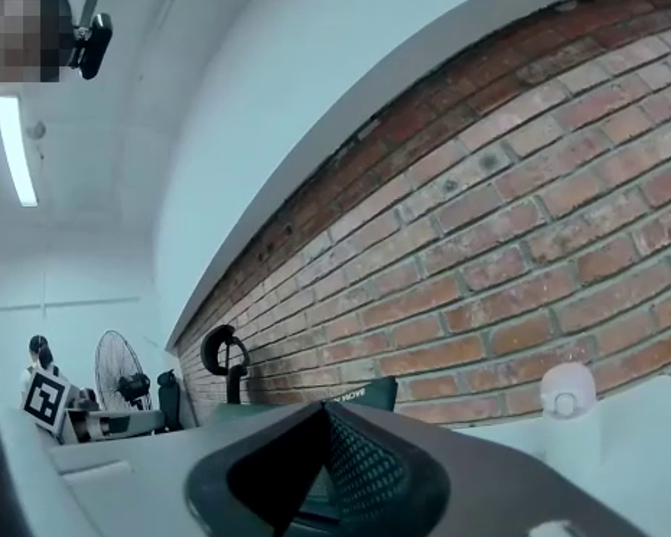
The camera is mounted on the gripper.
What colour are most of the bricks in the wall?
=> Most of the bricks are a reddish-brown colour.
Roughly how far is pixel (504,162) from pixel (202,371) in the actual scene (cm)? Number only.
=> 195.5
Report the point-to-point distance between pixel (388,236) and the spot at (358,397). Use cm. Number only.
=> 35.2
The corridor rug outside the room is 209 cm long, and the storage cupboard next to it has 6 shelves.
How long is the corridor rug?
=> The corridor rug is 209 cm long.
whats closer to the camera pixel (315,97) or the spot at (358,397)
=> spot at (358,397)
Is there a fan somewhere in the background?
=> Yes, there is.
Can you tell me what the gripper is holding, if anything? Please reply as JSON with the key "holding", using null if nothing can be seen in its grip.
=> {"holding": null}
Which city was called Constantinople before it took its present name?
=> Istanbul
